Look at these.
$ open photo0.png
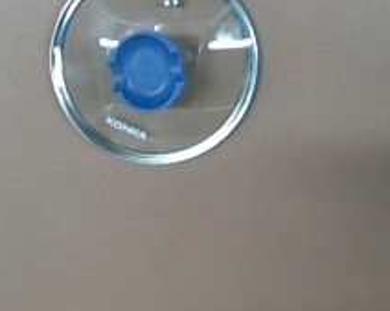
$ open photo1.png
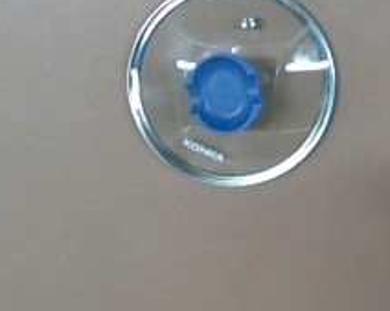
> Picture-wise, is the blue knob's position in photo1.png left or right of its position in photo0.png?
right
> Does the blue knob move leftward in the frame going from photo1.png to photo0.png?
yes
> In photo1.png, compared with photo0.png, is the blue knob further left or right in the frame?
right
